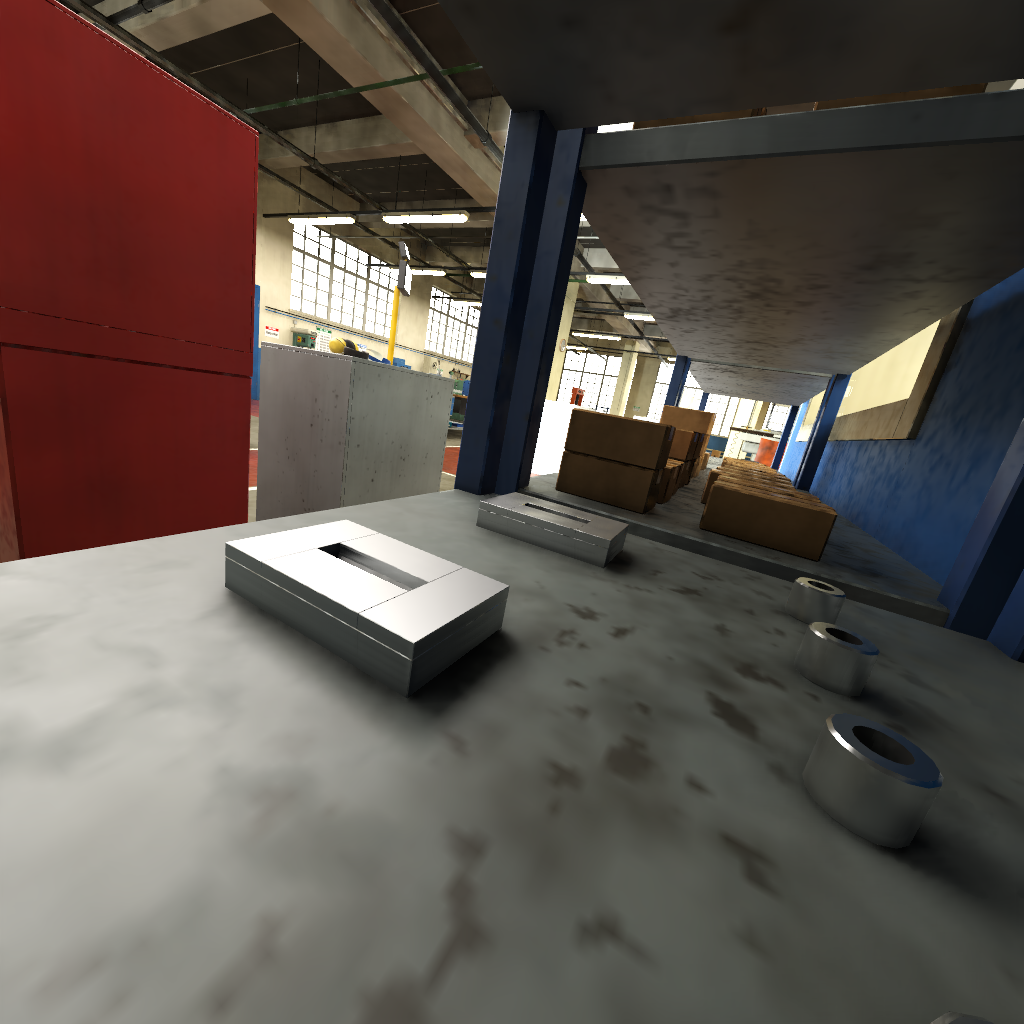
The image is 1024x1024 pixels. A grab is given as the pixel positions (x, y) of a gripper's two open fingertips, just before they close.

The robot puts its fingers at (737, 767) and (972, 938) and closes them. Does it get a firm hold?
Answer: No

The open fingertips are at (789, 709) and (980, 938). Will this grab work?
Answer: Yes

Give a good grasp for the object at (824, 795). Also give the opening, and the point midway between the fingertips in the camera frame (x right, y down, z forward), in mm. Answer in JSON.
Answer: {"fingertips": [[769, 735], [977, 868]], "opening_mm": 48, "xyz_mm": [100, 81, 122]}

